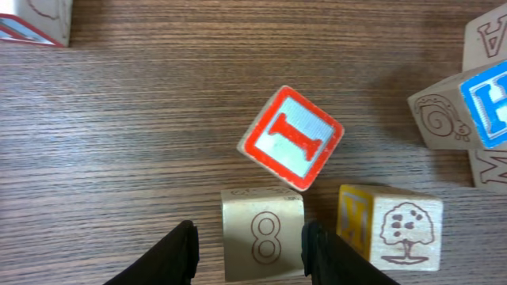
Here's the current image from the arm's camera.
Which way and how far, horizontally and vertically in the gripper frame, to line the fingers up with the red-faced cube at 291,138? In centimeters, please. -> Go 1.4 centimeters to the right and 3.1 centimeters up.
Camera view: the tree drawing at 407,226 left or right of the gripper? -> Right!
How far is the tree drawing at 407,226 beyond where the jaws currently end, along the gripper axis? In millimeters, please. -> I'd say 5 millimeters.
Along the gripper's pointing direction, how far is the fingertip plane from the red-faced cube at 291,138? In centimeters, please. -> Roughly 1.6 centimeters ahead of the tips.
